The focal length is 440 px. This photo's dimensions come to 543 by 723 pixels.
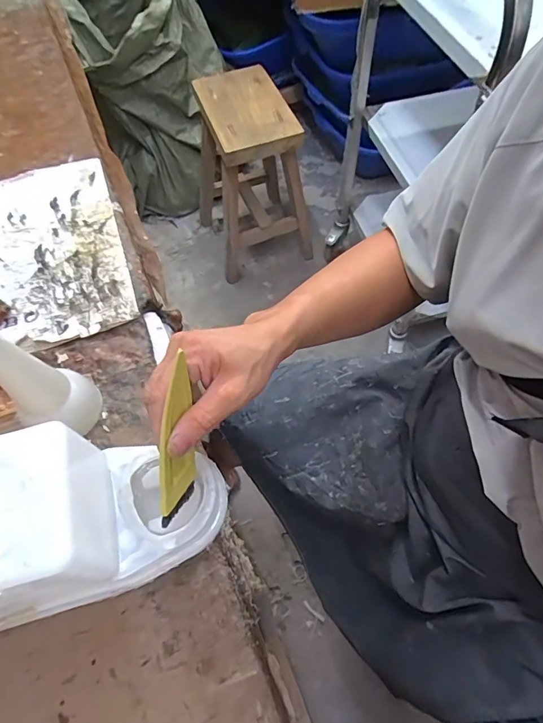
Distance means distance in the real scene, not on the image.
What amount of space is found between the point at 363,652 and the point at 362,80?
3.469ft

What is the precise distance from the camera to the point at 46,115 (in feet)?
2.18

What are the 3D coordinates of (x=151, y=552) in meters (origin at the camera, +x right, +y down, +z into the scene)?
(-0.089, 0.143, 0.327)

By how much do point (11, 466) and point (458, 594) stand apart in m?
0.43

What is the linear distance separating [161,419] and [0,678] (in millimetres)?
231

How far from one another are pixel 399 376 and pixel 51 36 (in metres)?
0.85

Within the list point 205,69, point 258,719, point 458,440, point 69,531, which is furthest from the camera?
point 205,69

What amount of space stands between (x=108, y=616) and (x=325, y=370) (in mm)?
381

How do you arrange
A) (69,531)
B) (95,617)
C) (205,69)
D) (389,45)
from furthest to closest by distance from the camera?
(205,69), (389,45), (95,617), (69,531)

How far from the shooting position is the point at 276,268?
4.508 feet

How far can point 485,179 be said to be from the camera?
11.41 inches

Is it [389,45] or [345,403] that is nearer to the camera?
[345,403]

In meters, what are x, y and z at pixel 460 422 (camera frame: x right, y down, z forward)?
(0.166, 0.053, 0.386)

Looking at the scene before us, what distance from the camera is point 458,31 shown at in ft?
2.22

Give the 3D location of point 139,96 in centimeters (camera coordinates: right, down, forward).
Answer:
(-36.3, -72.7, 120.5)

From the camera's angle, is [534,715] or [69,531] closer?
[69,531]

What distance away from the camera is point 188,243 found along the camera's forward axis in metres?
1.47

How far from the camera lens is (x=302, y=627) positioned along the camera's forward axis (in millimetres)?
921

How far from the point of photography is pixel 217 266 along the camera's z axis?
141.8 cm

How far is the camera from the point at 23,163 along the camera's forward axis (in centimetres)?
61.1

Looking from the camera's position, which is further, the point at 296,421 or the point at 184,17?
the point at 184,17

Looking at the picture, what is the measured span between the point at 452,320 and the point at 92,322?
13.95 inches

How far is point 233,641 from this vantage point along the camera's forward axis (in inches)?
12.95
